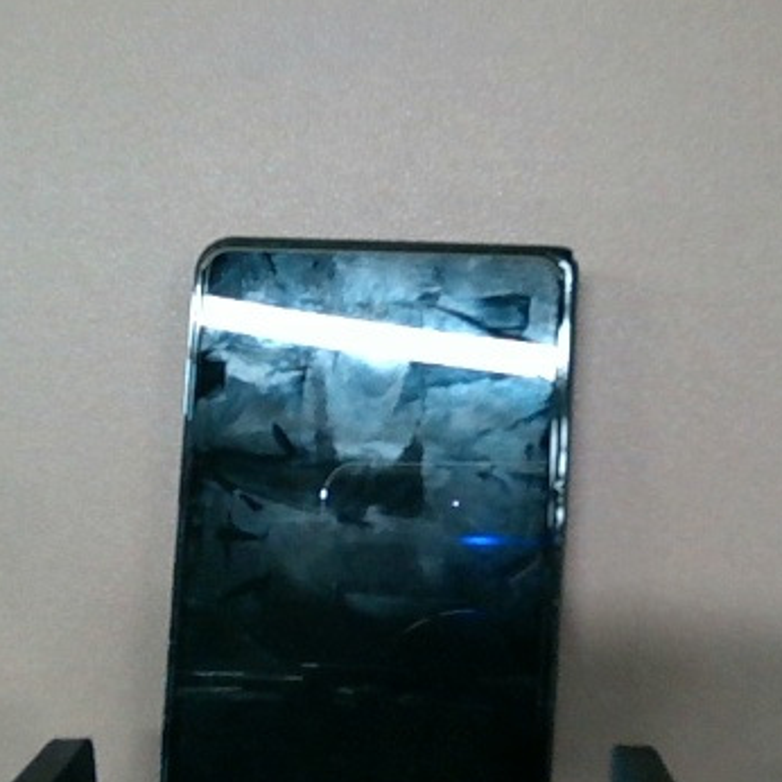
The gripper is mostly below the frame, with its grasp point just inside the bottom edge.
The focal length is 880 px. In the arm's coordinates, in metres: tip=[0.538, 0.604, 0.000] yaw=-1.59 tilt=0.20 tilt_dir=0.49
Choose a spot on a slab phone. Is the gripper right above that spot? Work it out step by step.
Slab phone: pixel (365, 627)
Where the gripper would land: (361, 767)
Error right in the picture ≈ 0.001 m
Error up in the picture ≈ 0.027 m
Picture right, in the arm's axes = (cos(yaw), sin(yaw)) = (cos(-1.59), sin(-1.59)) = (-0.019, -1.000)
Picture up, in the arm's axes = (-sin(yaw), cos(yaw)) = (1.000, -0.019)
Move = error right × picture right + error up × picture up = 0.001 × (-0.019, -1.000) + 0.027 × (1.000, -0.019) = (0.027, -0.002) m
Target = tip + move = (0.538, 0.604) + (0.027, -0.002) = (0.565, 0.602) m
Length of the move = √(0.027² + (-0.002)²) = 0.027 m
Lined up (within 0.02 m)? 0.027 ≥ 0.02, so no
